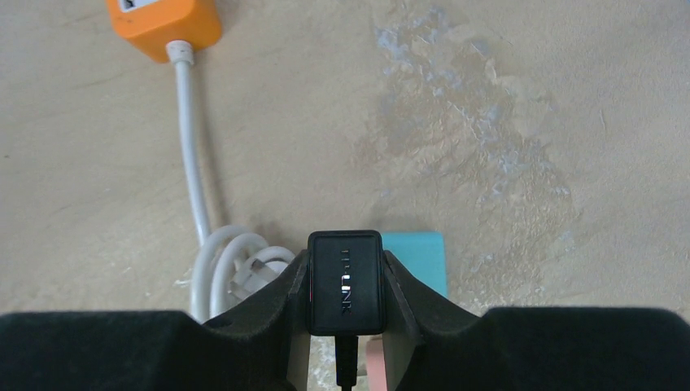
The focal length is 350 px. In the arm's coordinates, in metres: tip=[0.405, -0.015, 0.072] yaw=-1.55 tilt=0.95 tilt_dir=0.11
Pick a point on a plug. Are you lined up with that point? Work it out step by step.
Plug: pixel (151, 22)
Where the gripper would land, going straight down: (347, 263)
Error right in the picture ≈ -0.107 m
Error up in the picture ≈ 0.126 m
Picture right, in the arm's axes = (cos(yaw), sin(yaw)) = (cos(-1.55), sin(-1.55)) = (0.021, -1.000)
Picture up, in the arm's axes = (-sin(yaw), cos(yaw)) = (1.000, 0.021)
Move = error right × picture right + error up × picture up = -0.107 × (0.021, -1.000) + 0.126 × (1.000, 0.021) = (0.124, 0.110) m
Target = tip + move = (0.405, -0.015) + (0.124, 0.110) = (0.529, 0.095) m
Length of the move = √(0.124² + 0.110²) = 0.166 m
Lined up (within 0.02 m)? 0.166 ≥ 0.02, so no
